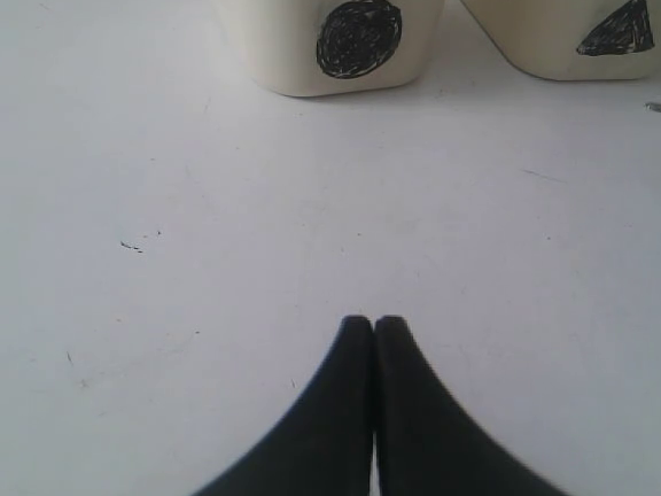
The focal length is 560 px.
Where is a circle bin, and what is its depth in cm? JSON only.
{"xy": [312, 33], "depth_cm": 44.1}
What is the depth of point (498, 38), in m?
0.59
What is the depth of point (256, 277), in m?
0.33
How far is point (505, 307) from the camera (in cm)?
33.2
